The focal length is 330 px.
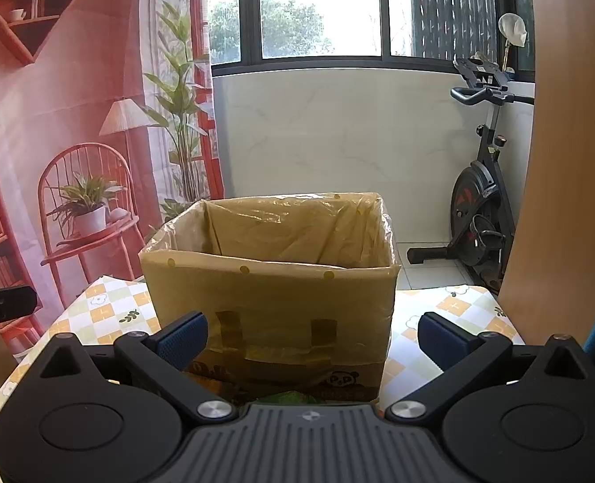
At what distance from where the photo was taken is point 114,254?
1152mm

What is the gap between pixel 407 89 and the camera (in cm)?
147.6

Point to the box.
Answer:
(270,298)

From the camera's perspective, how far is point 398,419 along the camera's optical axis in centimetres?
5.4

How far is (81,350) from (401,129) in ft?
5.629

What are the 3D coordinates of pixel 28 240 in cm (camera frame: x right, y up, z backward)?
(-89.9, -0.3, -82.9)

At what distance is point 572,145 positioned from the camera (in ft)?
1.135

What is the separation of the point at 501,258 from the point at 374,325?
0.904m

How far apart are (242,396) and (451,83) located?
5.507 feet

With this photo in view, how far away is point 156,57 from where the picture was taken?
1.094 m

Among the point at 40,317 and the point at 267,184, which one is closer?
the point at 40,317

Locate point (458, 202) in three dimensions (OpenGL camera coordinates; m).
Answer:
(0.802, 0.192, -1.503)

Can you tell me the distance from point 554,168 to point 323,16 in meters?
1.563

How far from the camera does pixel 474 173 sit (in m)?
1.305

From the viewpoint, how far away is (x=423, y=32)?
4.771ft

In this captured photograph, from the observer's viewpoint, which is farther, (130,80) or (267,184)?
(267,184)

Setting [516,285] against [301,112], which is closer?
[516,285]

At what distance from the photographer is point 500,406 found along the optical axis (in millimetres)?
50
